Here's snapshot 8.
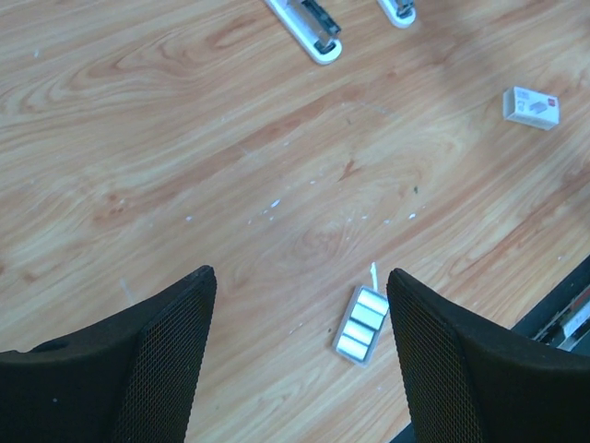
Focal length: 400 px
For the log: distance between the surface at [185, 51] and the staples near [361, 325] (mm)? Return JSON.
{"estimate_mm": 272}

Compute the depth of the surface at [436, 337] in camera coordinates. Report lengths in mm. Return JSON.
{"estimate_mm": 94}

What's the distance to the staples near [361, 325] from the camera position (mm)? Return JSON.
{"estimate_mm": 318}

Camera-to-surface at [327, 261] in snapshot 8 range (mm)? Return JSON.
{"estimate_mm": 333}

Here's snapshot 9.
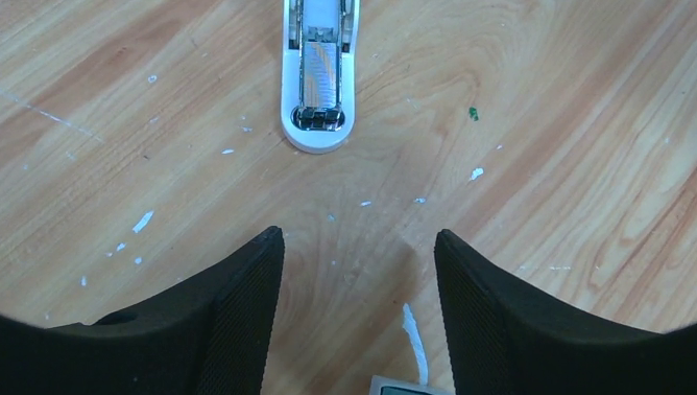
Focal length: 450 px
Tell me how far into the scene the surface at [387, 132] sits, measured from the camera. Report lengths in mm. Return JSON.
{"estimate_mm": 177}

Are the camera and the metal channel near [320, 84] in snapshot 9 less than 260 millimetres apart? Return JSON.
{"estimate": true}

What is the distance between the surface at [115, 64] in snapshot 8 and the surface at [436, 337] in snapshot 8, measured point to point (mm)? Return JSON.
{"estimate_mm": 331}

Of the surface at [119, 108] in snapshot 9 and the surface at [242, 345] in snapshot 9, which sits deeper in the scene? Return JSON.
{"estimate": "surface at [119, 108] in snapshot 9"}

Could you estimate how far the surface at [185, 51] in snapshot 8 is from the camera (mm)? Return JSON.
{"estimate_mm": 341}

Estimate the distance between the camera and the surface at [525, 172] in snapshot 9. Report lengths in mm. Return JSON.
{"estimate_mm": 181}

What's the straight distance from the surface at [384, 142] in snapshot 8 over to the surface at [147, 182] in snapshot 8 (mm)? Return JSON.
{"estimate_mm": 210}

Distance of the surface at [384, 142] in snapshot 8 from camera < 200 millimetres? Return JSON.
{"estimate": false}

